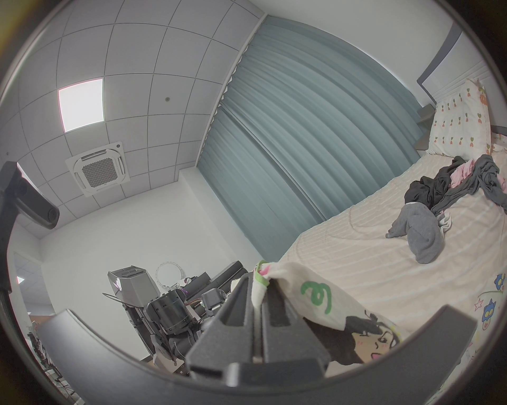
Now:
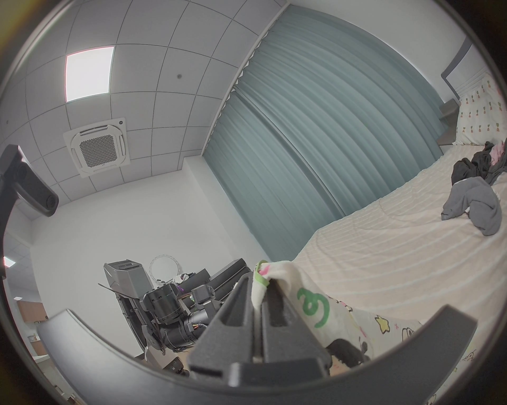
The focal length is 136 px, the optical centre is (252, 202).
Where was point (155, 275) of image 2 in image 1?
[161, 281]
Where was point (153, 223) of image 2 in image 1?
[156, 234]
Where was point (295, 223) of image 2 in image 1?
[283, 227]
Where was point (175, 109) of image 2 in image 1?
[167, 128]
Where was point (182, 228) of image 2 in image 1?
[182, 237]
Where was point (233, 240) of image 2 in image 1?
[229, 244]
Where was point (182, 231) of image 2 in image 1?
[182, 239]
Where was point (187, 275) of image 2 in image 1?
[190, 279]
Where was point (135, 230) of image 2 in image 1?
[139, 241]
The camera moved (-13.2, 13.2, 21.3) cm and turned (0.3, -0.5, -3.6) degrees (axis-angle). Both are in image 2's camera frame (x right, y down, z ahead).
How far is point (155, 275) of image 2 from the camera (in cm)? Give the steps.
In image 1: (161, 281)
Lens distortion: too large to triangulate
Depth by eye ≈ 172.5 cm
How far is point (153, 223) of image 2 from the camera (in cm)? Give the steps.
In image 1: (156, 234)
Lens distortion: too large to triangulate
Depth by eye ≈ 212.9 cm
